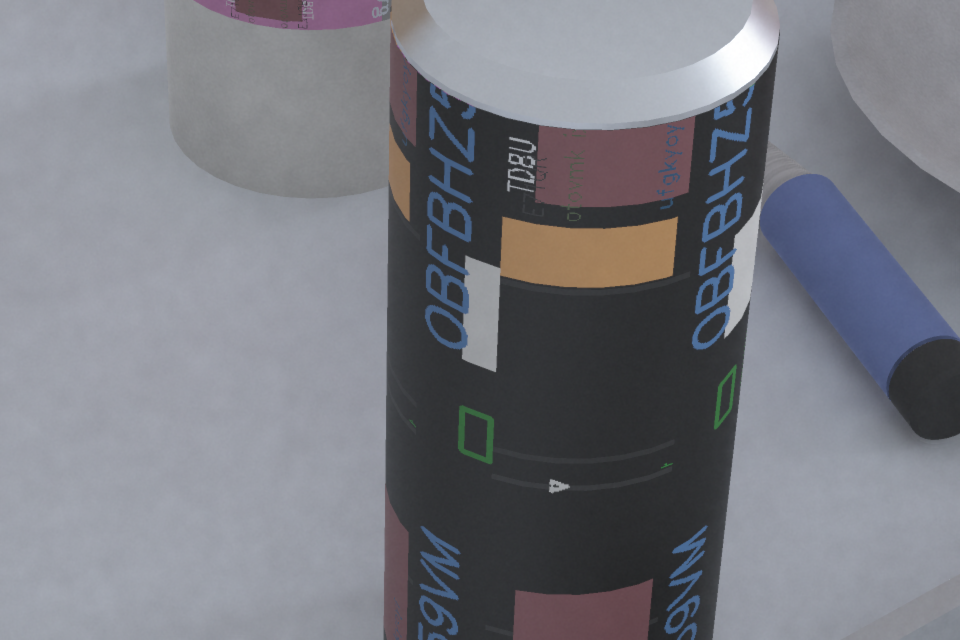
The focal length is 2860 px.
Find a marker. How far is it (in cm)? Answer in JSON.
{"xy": [864, 294], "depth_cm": 53.0}
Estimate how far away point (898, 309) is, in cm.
52.5
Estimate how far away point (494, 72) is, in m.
0.372
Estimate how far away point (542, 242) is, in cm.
38.1
